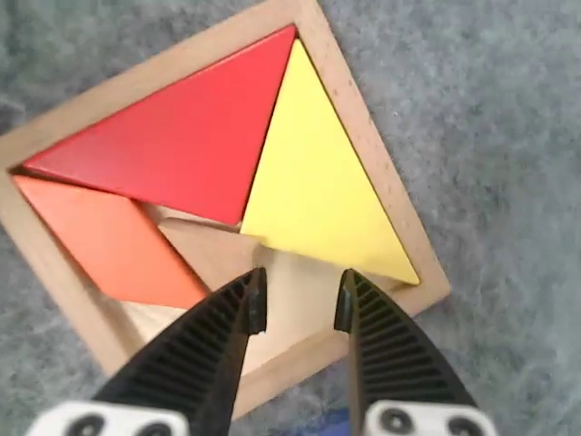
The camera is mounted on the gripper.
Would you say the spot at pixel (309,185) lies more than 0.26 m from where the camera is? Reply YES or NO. NO
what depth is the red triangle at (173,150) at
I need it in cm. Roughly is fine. roughly 13 cm
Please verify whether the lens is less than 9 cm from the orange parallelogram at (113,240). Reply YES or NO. NO
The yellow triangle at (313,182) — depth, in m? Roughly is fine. roughly 0.14 m
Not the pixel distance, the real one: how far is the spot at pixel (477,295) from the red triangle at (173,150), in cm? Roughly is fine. roughly 13 cm
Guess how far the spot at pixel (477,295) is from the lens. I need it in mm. roughly 167 mm
